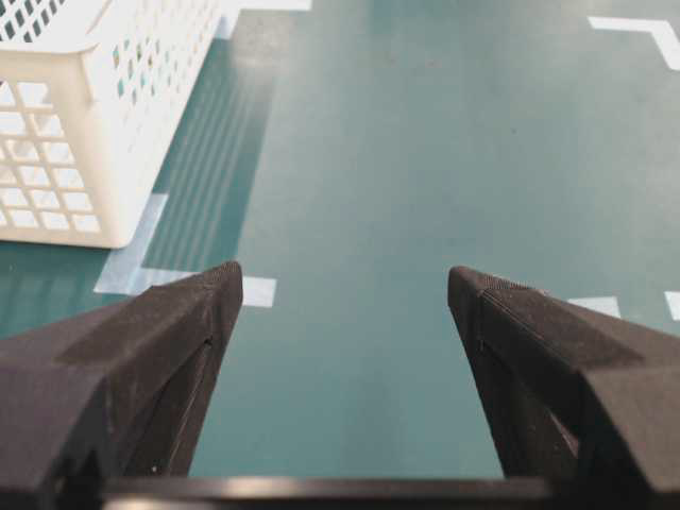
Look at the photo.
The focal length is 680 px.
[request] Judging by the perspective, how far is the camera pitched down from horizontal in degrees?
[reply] 47°.
